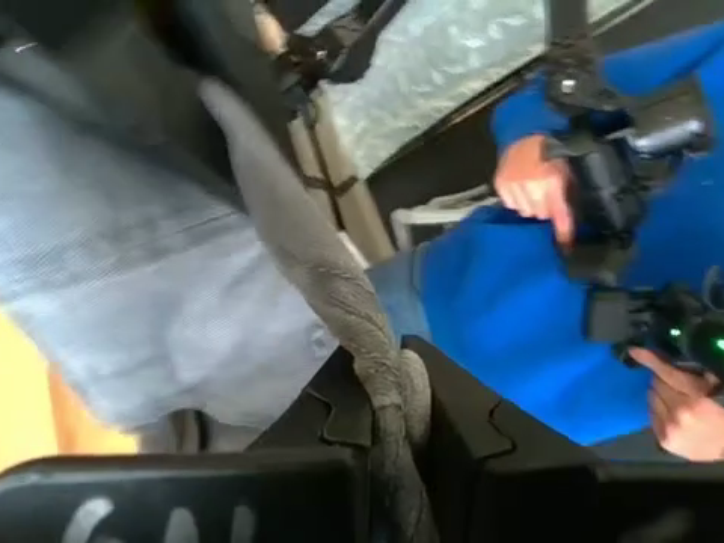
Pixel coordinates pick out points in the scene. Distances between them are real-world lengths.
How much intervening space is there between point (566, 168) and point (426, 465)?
0.558m

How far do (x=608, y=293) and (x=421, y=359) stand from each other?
55.9 cm

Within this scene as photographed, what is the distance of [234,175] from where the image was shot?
0.113 m

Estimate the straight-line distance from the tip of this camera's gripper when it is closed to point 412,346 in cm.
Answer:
1.1

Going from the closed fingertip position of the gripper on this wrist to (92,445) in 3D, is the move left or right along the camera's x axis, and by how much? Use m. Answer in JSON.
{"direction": "left", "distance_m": 0.217}

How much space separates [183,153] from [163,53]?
0.067 feet

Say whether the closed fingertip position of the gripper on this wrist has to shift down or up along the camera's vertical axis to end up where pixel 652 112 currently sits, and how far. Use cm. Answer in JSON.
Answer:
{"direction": "up", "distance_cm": 18.1}

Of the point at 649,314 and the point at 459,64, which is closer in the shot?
the point at 649,314

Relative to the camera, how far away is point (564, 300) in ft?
2.192

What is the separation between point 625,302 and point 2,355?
610mm

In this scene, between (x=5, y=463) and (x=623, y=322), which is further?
(x=623, y=322)

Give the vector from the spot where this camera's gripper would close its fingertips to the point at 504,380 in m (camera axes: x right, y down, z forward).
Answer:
(0.199, 0.140, 0.605)

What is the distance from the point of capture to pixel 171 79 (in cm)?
10.0

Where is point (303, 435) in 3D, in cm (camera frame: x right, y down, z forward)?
(-0.8, 2.1, 6.3)

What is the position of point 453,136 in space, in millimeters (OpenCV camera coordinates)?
(406, -601, 2188)

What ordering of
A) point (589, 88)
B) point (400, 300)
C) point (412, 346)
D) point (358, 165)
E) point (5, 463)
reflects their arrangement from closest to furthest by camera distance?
1. point (412, 346)
2. point (5, 463)
3. point (589, 88)
4. point (400, 300)
5. point (358, 165)

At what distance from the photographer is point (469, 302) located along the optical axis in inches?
29.72

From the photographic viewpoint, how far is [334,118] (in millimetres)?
2571

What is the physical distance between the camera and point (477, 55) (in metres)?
2.097

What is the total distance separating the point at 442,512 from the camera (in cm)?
7.2

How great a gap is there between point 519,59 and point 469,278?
5.173ft

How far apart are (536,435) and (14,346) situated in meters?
0.405

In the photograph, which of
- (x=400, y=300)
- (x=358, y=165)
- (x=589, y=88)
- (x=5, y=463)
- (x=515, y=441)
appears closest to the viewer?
(x=515, y=441)

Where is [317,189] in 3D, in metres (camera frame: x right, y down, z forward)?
(-0.212, -0.388, 2.318)

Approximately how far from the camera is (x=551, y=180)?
0.587 m

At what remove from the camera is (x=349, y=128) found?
98.87 inches
